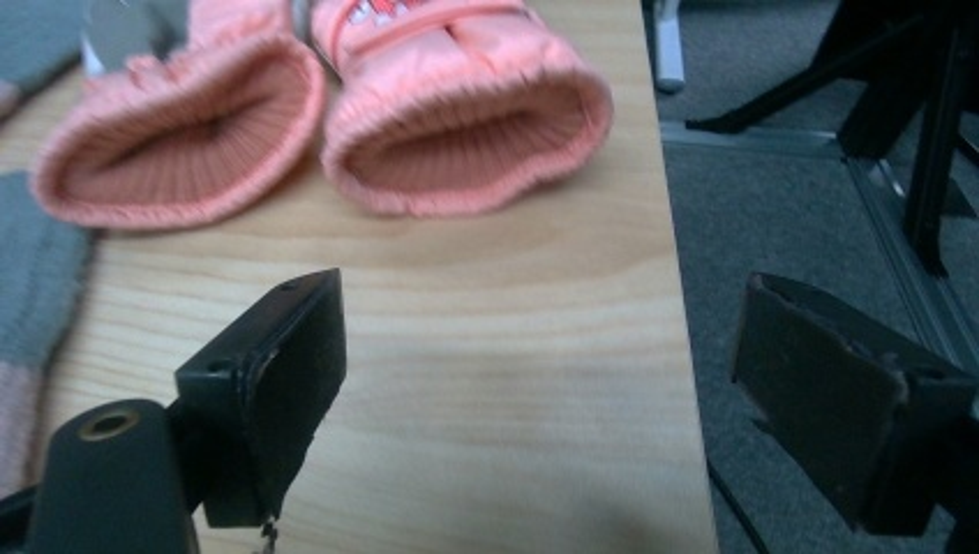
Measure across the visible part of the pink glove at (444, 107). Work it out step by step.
True size ≈ 9.2 cm
Edges: (331, 107), (610, 107)
Size in pixels = 610 - 331 = 279 px
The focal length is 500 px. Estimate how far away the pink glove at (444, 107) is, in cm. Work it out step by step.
Distance from the camera = focal length × true size / size in pixels = 500 × 9.2 / 279 = 16.5 cm
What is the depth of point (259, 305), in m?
0.081
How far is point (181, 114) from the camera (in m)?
0.163
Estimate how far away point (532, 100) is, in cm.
16.2
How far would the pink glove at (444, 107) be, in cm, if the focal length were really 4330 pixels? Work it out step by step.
Distance from the camera = focal length × true size / size in pixels = 4330 × 9.2 / 279 = 142.8 cm
